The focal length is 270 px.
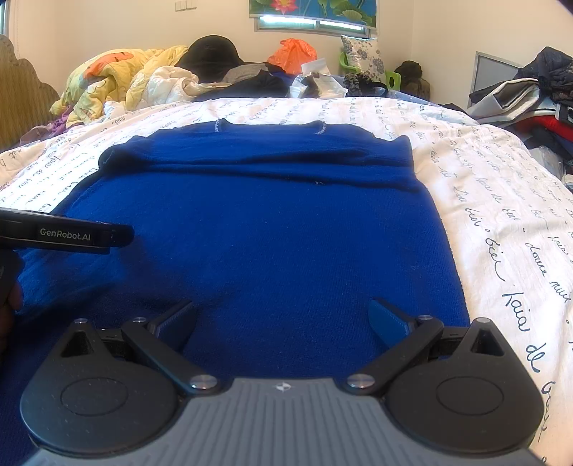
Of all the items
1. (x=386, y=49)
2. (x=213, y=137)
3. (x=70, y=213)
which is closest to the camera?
(x=70, y=213)

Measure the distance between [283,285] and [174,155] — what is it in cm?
25.0

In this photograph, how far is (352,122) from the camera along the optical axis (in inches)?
18.98

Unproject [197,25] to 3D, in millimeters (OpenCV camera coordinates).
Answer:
(-705, -1754, 1574)

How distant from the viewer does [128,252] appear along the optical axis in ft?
0.610

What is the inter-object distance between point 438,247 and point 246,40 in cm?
237.4

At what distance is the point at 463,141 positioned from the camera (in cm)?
44.2

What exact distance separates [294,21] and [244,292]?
100.32 inches

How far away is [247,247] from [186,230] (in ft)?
0.189

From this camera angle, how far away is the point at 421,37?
1939 mm

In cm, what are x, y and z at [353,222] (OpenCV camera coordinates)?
(5.6, -1.4, 20.9)

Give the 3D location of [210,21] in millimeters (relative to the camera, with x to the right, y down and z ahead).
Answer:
(-602, -1789, 1585)

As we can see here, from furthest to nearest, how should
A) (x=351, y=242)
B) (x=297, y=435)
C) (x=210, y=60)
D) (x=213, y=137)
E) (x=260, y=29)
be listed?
(x=260, y=29) → (x=210, y=60) → (x=213, y=137) → (x=351, y=242) → (x=297, y=435)

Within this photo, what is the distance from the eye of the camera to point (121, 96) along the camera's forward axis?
0.764 m

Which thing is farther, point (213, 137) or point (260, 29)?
point (260, 29)

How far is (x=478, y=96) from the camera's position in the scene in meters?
1.389

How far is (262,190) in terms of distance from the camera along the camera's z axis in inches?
9.98

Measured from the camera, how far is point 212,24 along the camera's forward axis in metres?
1.614

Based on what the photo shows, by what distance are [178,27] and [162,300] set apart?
2374mm

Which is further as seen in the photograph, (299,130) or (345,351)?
(299,130)

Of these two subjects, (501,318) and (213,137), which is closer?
(501,318)

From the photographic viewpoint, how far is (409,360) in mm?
62

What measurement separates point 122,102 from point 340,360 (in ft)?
3.288
